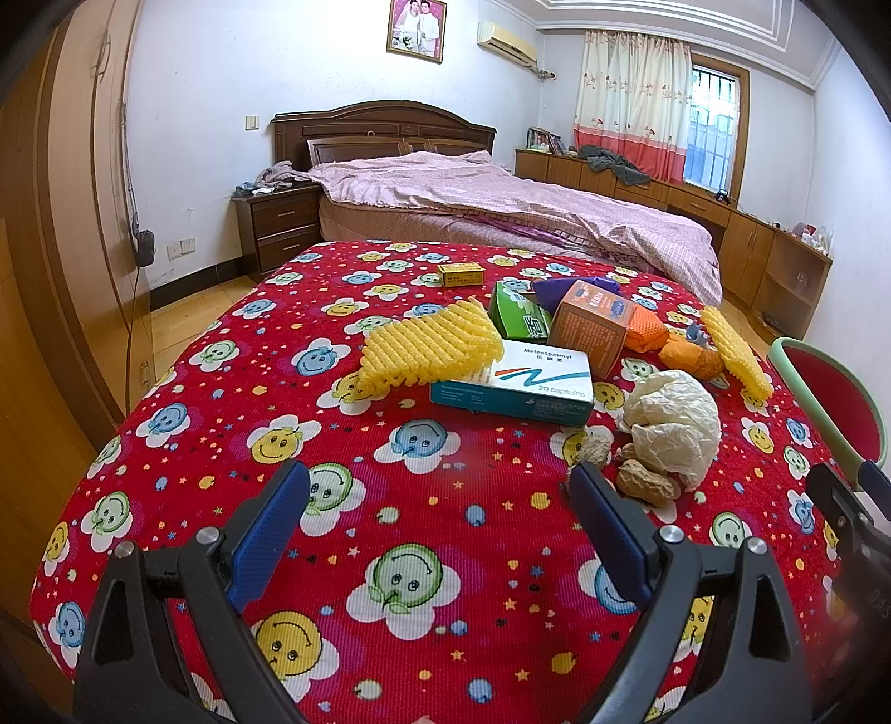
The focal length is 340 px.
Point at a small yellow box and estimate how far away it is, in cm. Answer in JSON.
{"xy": [460, 274], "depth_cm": 32.5}
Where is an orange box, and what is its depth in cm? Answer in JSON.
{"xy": [593, 329], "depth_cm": 20.4}
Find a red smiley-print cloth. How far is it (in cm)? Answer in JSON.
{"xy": [422, 535], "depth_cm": 12.6}
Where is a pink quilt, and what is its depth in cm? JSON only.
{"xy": [502, 206], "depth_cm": 107.8}
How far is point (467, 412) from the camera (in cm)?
18.6
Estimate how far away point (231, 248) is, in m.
1.693
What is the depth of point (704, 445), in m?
0.128
